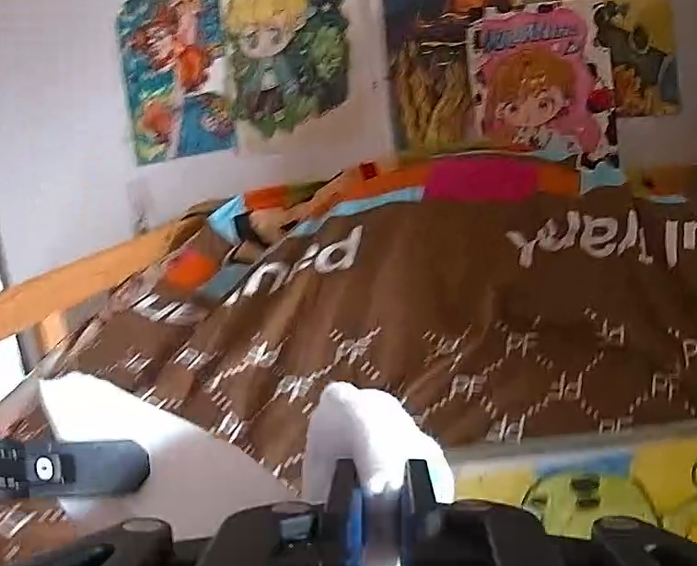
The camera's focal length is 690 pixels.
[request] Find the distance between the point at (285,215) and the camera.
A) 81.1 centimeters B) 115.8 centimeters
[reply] B
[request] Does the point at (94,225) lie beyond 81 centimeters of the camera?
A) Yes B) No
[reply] A
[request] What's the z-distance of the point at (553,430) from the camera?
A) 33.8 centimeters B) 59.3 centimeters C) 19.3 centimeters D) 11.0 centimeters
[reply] B
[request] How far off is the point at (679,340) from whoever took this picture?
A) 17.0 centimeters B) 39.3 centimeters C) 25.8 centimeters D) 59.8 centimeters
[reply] D
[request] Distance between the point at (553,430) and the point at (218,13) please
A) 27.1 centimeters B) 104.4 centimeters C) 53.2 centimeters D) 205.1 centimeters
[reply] B
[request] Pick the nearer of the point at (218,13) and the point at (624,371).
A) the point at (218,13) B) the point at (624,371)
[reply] B
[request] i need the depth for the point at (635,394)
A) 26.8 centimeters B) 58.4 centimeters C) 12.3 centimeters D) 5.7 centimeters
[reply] B
